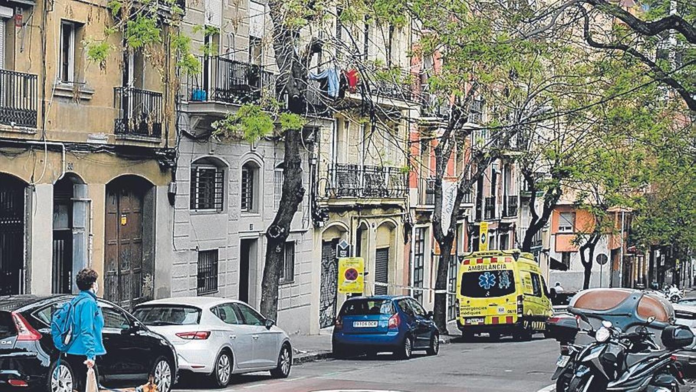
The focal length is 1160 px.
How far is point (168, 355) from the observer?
1702cm

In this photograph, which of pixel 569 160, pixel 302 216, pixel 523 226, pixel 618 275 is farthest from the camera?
pixel 618 275

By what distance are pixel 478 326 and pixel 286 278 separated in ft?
20.0

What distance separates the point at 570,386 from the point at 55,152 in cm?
1329

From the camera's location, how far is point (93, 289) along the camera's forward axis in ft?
44.1

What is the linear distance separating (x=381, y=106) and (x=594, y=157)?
41.0 ft

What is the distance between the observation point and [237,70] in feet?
93.7

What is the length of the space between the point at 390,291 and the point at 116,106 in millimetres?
20228

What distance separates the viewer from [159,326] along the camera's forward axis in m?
18.9

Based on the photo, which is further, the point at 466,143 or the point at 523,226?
the point at 523,226

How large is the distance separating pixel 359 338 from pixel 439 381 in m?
6.78

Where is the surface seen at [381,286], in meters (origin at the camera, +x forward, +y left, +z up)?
(42.09, -1.23, -3.28)

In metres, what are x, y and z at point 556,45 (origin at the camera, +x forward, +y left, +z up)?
(19.38, -3.49, 2.51)

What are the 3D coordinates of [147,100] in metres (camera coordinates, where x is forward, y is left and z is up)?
(25.70, 4.45, 2.11)

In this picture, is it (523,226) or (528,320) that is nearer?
(528,320)

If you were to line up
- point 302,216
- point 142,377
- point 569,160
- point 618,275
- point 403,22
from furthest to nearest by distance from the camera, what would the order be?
point 618,275 > point 569,160 > point 302,216 > point 403,22 > point 142,377

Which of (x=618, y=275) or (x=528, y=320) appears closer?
(x=528, y=320)

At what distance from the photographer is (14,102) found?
21.5m

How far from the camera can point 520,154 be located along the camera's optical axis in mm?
42938

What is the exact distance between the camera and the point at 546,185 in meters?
44.6

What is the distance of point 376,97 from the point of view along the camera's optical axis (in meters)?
33.4

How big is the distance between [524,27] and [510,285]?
16726 mm

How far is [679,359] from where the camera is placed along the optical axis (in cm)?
2081
